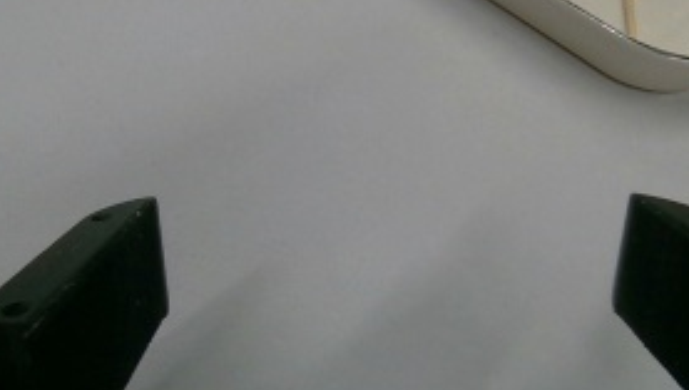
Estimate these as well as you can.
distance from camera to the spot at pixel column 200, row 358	11.3 centimetres
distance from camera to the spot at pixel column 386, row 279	12.6 centimetres
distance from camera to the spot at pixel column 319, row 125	15.1 centimetres
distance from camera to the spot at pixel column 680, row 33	18.2 centimetres
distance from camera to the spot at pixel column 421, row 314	12.2 centimetres
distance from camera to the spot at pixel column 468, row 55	17.1 centimetres
